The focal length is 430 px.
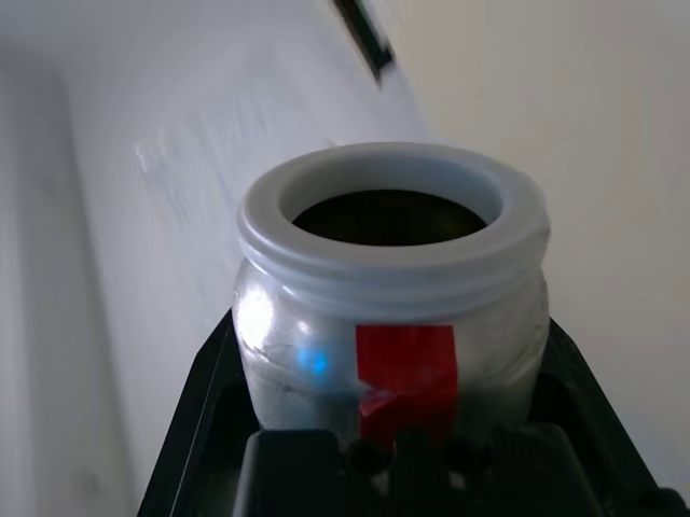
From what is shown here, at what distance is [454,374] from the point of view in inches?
2.69

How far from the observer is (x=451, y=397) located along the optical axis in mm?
69

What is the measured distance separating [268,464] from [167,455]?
21mm

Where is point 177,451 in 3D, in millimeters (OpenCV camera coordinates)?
(-29, 32, 71)

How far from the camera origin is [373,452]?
0.200 feet

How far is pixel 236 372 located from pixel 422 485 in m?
0.043

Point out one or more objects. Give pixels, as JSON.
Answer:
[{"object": "bottle", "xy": [387, 313]}]

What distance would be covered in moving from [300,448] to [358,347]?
0.058 ft

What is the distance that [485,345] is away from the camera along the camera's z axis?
71 mm

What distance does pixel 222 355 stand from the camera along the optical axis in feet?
0.288

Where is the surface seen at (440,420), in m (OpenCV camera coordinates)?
(0.015, 0.026, 0.070)

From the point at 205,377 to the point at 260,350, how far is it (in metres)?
0.015

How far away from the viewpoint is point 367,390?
0.068 m

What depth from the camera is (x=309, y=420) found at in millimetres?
75

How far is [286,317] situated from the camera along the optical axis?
0.074 meters
